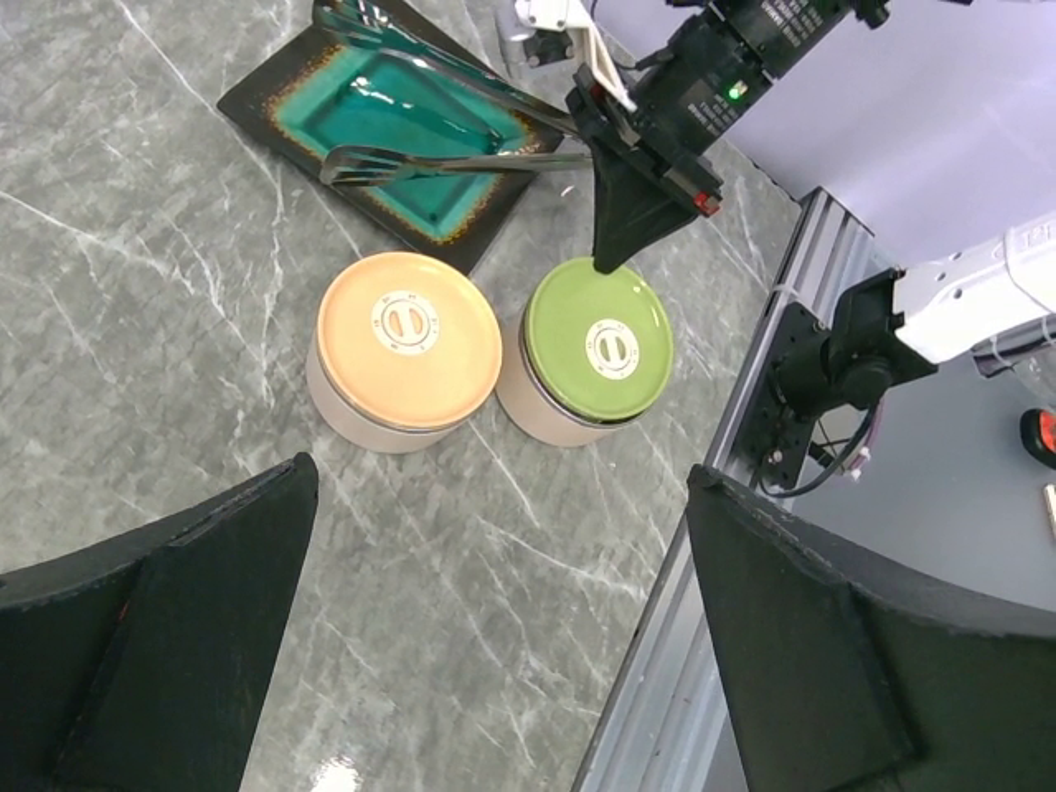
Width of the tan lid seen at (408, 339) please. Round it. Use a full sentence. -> The span of the tan lid seen at (408, 339) from edge to edge is 11 centimeters.
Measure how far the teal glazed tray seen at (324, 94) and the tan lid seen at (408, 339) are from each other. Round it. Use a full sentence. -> Between the teal glazed tray seen at (324, 94) and the tan lid seen at (408, 339), the distance is 23 centimeters.
